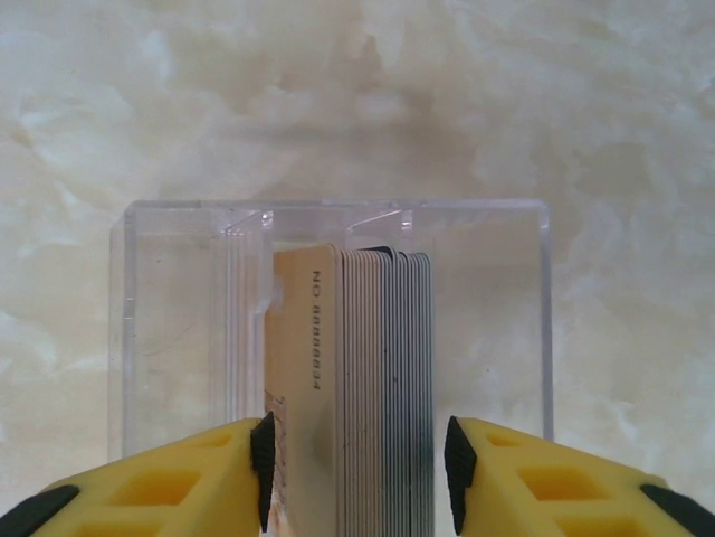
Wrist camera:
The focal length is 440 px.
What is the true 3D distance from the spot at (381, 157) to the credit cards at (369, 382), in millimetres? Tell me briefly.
From the spot at (381, 157) to the credit cards at (369, 382) it is 99 mm.
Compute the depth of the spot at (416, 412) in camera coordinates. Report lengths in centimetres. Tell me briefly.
Looking through the camera, the spot at (416, 412) is about 9.4 cm away.
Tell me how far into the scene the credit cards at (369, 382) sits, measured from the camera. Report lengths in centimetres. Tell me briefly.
The z-distance from the camera to the credit cards at (369, 382) is 9.1 cm.
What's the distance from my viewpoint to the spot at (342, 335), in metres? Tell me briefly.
From where the picture was taken, the spot at (342, 335) is about 0.091 m away.
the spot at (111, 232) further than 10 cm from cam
Yes.
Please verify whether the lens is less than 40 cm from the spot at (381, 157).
Yes.
